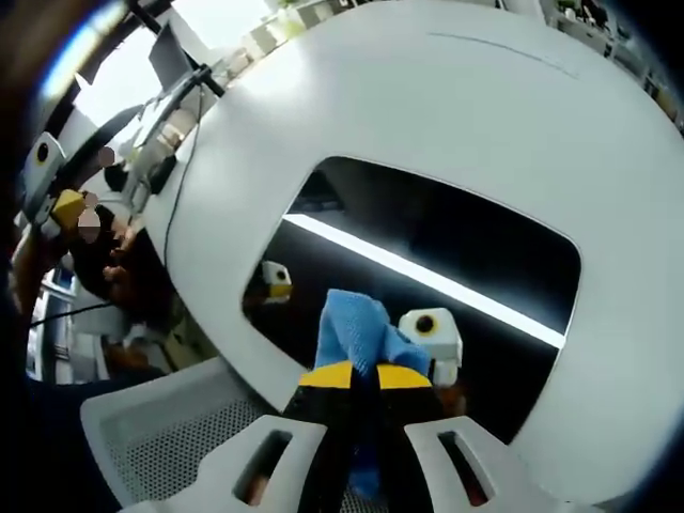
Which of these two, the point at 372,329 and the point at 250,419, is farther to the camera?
the point at 250,419

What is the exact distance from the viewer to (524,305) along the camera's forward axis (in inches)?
4.27

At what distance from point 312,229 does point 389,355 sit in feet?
0.35

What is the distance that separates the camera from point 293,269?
0.16 m

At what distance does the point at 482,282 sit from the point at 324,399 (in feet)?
0.36

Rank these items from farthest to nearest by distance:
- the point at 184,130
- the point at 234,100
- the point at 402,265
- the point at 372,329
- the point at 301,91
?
1. the point at 184,130
2. the point at 234,100
3. the point at 301,91
4. the point at 402,265
5. the point at 372,329

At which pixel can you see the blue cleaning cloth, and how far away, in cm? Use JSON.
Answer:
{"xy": [359, 332], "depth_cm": 11.1}

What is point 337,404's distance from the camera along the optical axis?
0.229ft

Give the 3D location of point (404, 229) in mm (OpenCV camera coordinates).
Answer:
(33, -22, 146)

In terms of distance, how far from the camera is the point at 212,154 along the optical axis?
11.09 inches

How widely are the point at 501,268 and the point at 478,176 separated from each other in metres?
0.07

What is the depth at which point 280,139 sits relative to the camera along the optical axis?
8.85 inches

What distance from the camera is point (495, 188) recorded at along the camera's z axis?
0.14 m

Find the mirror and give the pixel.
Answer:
(470, 251)

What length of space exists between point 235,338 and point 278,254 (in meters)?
0.09

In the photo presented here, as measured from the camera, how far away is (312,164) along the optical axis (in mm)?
195

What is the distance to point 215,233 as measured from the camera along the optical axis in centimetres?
21.5

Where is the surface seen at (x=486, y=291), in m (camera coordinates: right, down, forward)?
(0.080, 0.018, 0.119)

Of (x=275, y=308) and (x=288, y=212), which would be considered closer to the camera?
(x=275, y=308)
